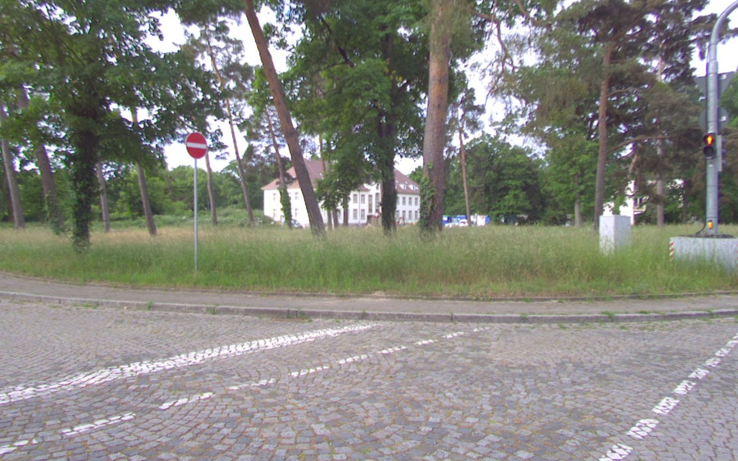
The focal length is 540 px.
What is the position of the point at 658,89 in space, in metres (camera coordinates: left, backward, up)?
(-13.05, -24.96, 6.18)

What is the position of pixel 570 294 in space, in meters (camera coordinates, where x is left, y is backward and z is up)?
(-3.82, -10.53, -1.18)

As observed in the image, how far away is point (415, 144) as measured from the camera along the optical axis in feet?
81.6

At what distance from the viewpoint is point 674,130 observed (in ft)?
84.8

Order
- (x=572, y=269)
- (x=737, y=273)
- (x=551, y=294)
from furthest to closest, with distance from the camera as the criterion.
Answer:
(x=737, y=273), (x=572, y=269), (x=551, y=294)

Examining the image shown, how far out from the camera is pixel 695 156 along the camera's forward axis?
2396 centimetres

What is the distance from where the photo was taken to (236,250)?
37.2 ft

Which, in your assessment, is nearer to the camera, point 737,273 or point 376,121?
point 737,273

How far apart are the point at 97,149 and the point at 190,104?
293cm

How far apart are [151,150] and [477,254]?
36.4ft

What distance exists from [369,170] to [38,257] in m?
14.1

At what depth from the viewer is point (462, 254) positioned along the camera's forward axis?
1145cm

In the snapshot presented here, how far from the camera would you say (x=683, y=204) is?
8022 centimetres

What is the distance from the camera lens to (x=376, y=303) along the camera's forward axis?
995 cm

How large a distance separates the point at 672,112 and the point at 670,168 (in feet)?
10.6

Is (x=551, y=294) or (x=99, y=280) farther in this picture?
(x=99, y=280)

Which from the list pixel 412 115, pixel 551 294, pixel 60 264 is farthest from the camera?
pixel 412 115

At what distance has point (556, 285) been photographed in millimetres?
10899

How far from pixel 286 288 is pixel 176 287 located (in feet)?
8.16

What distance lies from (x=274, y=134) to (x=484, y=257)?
56.1 meters

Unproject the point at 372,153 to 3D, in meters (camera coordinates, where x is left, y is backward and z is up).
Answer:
(-0.11, -20.72, 2.89)

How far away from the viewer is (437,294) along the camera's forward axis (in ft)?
34.0
